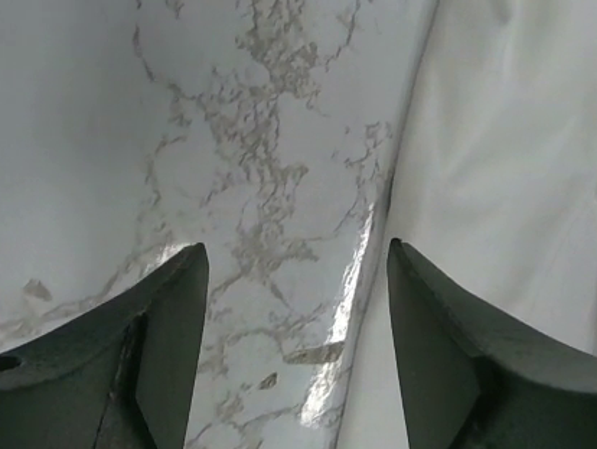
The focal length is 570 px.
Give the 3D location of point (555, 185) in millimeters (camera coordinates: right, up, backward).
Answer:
(118, 18, -258)

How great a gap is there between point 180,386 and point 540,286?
0.676ft

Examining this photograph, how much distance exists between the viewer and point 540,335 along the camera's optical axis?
0.088m

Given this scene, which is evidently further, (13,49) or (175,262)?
(13,49)

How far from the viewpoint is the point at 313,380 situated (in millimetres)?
231

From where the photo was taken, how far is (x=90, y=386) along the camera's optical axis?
0.069 metres

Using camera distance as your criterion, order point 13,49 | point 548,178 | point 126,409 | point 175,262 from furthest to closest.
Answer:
point 548,178 → point 13,49 → point 175,262 → point 126,409

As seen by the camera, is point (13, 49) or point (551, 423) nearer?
point (551, 423)

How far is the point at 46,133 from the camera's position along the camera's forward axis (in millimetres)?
166

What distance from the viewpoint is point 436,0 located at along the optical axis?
20.7cm

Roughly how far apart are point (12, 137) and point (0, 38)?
1.11 inches

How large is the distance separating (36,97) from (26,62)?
0.010m

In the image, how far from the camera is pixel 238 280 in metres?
0.205

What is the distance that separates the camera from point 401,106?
21.3 centimetres

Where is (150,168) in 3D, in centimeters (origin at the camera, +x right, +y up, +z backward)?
(-4.8, 1.8, -18.1)

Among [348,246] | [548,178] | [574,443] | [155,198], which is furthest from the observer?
[548,178]

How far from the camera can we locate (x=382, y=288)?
233mm

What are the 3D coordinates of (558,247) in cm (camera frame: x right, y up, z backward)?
(12.4, -1.1, -26.9)

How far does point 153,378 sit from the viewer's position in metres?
0.096

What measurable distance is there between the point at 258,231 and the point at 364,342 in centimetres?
6.9

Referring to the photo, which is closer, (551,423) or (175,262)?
(551,423)

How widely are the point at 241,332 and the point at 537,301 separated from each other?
0.148m

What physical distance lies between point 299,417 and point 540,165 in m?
0.151
